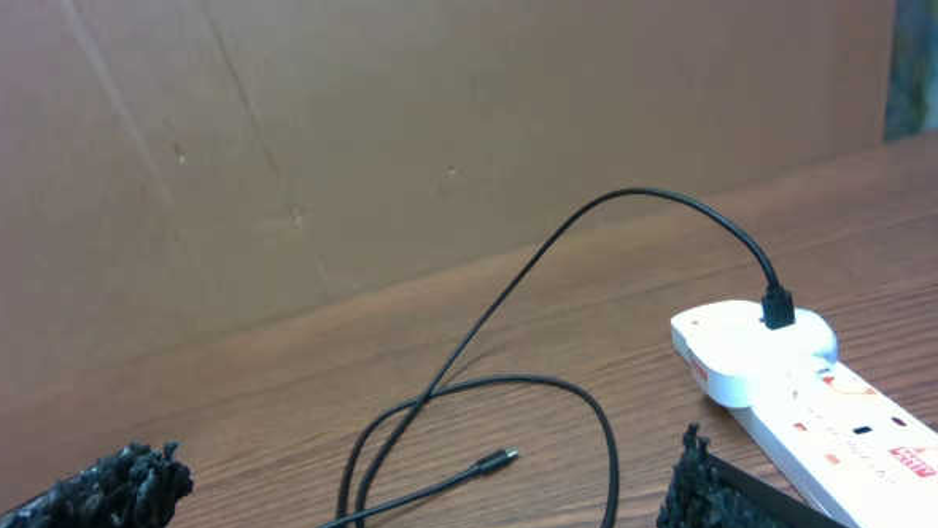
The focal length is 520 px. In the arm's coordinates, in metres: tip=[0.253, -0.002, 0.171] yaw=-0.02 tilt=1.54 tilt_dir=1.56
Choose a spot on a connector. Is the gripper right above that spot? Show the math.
Connector: at (776, 301)
Where the gripper would land: below the image
Gap right in the image ~ 0.163 m
Gap up in the image ~ 0.174 m
Image right, in the arm's axes = (cos(yaw), sin(yaw)) = (cos(-0.02), sin(-0.02)) = (1.000, -0.020)
Image up, in the arm's axes = (-sin(yaw), cos(yaw)) = (0.020, 1.000)
Move = gap right * image right + gap up * image up = 0.163 * (1.000, -0.020) + 0.174 * (0.020, 1.000) = (0.166, 0.171) m
Goal = tip + move = (0.253, -0.002) + (0.166, 0.171) = (0.419, 0.169) m
Distance to move = sqrt(0.166**2 + 0.171**2) = 0.238 m
Lined up (within 0.02 m)? 0.238 >= 0.02, so no
